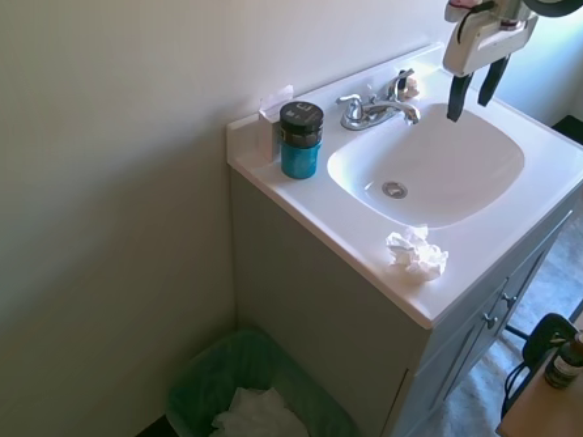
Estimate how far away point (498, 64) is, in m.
0.826
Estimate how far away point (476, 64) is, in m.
0.740
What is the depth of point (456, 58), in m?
0.711
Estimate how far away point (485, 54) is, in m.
0.743
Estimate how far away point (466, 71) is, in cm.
72.7
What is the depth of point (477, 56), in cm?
72.9
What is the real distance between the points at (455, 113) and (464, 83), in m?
0.060
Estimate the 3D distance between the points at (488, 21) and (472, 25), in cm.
3.0
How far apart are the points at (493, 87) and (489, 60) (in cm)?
9.2
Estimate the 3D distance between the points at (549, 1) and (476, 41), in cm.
13.4
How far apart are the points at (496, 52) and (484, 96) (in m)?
0.112
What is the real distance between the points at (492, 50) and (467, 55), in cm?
6.9
